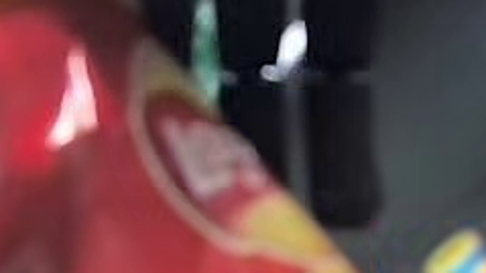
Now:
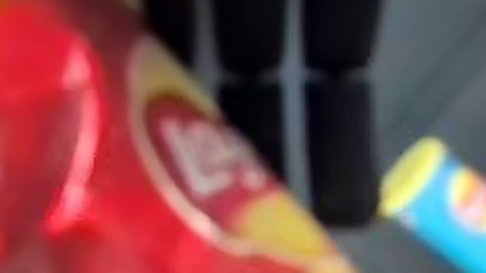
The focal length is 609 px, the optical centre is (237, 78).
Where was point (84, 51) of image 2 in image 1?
moved
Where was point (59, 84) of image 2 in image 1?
moved
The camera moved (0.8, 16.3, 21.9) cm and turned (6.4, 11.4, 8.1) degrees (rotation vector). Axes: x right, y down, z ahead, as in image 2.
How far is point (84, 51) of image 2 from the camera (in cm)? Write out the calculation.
Same point in image 1: it moved, so can't triangulate
Estimated depth: about 7.7 cm
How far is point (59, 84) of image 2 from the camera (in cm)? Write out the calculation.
Same point in image 1: it moved, so can't triangulate
Estimated depth: about 7.5 cm
